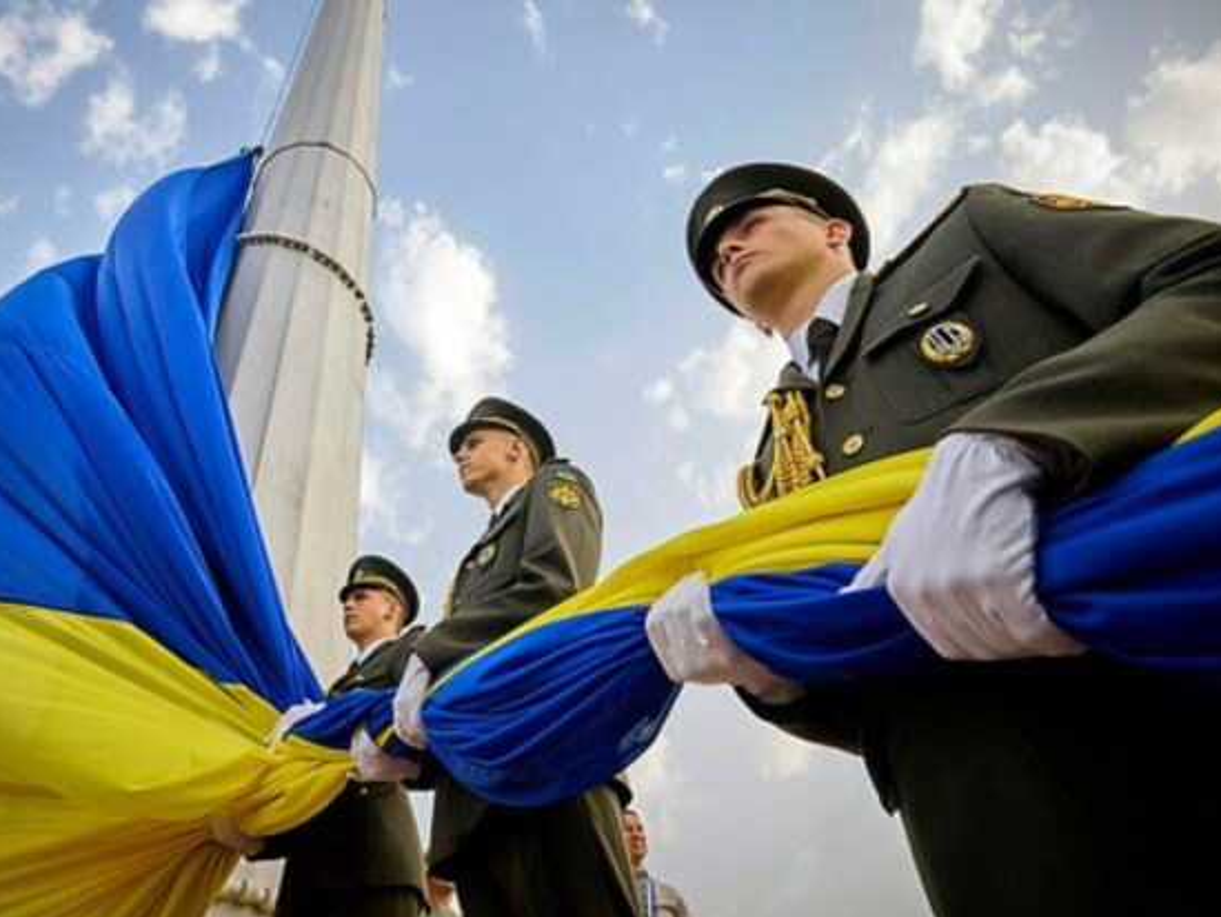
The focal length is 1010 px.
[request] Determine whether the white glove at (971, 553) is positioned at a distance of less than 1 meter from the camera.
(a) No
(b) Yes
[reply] b
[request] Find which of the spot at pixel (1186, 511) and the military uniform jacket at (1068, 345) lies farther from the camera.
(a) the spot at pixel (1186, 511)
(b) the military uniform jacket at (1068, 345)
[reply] b
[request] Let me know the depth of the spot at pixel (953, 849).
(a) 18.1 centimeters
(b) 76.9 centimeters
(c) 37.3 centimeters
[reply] b
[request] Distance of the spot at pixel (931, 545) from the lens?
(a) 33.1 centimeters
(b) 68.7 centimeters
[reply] b
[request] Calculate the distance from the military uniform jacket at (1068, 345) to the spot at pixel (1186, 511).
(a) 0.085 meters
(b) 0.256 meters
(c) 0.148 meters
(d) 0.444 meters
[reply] b
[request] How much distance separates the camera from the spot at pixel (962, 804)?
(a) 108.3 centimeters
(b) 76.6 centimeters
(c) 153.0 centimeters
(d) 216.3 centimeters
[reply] b
